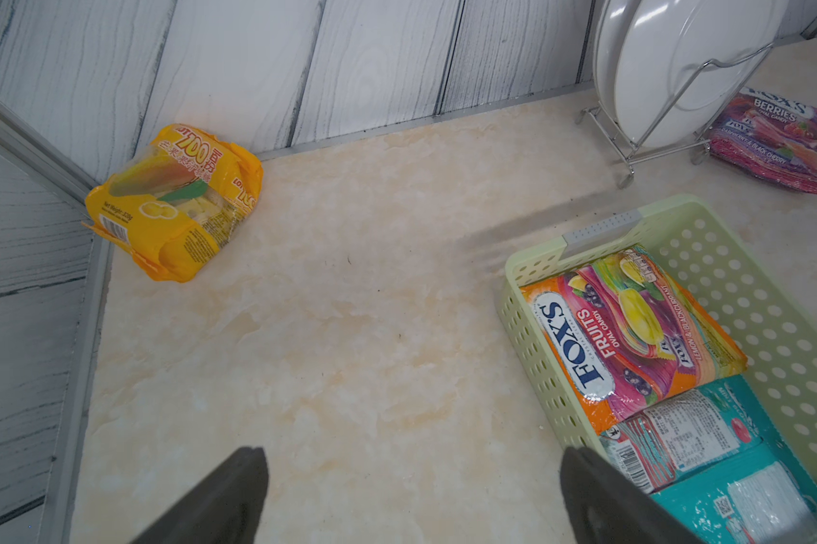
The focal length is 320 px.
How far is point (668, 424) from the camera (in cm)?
27.0
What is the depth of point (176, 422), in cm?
31.1
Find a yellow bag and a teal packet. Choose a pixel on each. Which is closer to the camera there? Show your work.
Yellow bag: at (170, 207), depth ≈ 35.3 cm
Teal packet: at (697, 427), depth ≈ 26.9 cm
Compare the depths: 26.9 < 35.3
Closer: teal packet
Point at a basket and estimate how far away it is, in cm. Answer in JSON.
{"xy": [685, 239], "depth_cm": 31.9}
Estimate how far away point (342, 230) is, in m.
0.397
